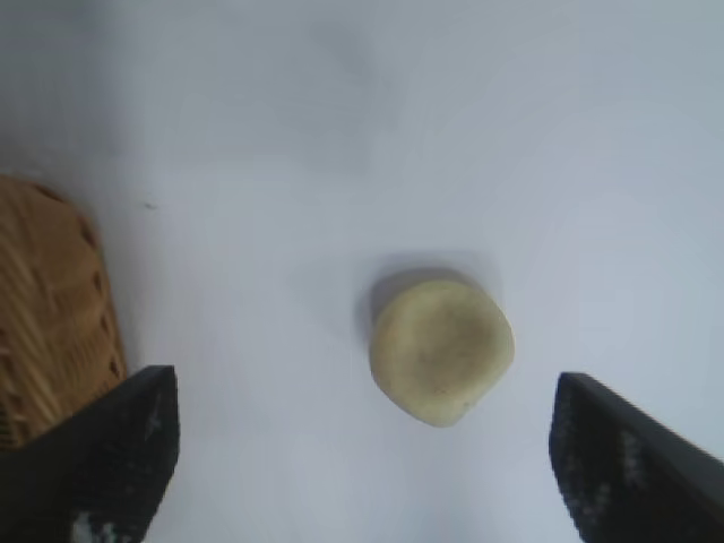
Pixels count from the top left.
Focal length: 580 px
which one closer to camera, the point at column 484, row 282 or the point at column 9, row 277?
The point at column 9, row 277

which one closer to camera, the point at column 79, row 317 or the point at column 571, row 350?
The point at column 79, row 317

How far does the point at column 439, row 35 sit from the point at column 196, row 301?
16.4 cm

